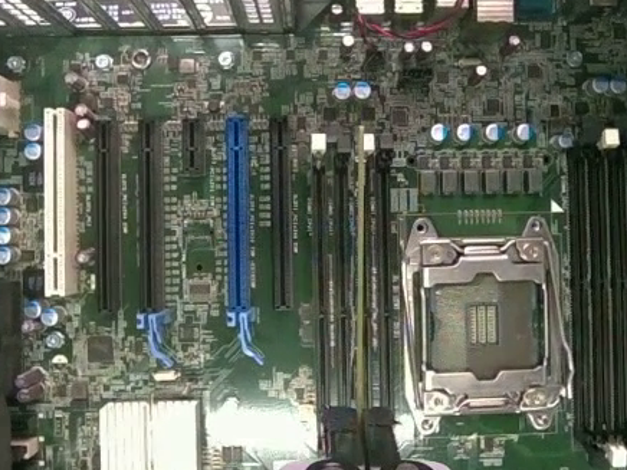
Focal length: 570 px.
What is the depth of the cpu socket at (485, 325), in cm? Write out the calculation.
True span: about 8.4 cm
Opposite edges: (485, 238), (487, 413)
Apparent span = sqrt((487 - 485)^2 + (413 - 238)^2) = 175 px
Depth = focal length * true span / apparent span = 570 * 8.4 / 175 = 27.4 cm
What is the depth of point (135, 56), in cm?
27.5
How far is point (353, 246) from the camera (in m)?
0.275
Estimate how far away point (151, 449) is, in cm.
26.1
